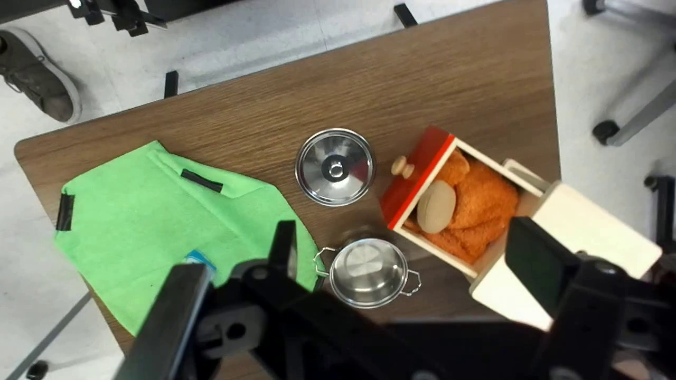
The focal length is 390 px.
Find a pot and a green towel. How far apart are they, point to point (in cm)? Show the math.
Pot: pixel (368, 271), depth ≈ 51.6 cm
Green towel: pixel (132, 221), depth ≈ 47.0 cm
Difference in the image plane ≈ 29.7 cm
Depth difference = 51.6 - 47.0 = 4.6 cm
Straight-line distance = √(difference in the image plane² + depth difference²) = √(29.7² + 4.6²) = 30.1 cm
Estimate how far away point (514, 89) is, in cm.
45.4
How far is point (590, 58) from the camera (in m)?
1.22
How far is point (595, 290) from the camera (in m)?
0.10
